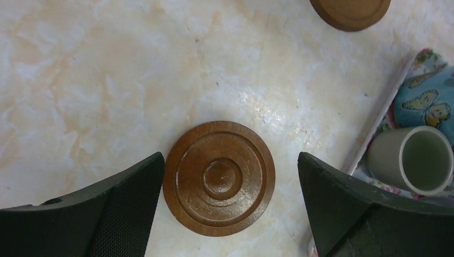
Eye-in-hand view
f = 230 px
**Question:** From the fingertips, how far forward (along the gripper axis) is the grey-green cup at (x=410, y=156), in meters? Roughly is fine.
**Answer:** Roughly 0.06 meters.

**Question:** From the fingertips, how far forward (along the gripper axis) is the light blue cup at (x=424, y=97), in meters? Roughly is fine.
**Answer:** Roughly 0.10 meters.

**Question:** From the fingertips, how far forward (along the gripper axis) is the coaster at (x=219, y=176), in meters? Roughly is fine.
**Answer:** Roughly 0.03 meters.

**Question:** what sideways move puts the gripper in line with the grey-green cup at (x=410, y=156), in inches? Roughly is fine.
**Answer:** From here, 8 inches right.

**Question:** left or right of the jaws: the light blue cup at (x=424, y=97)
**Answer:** From what I can see, right.

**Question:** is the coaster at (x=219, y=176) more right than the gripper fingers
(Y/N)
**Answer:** N.

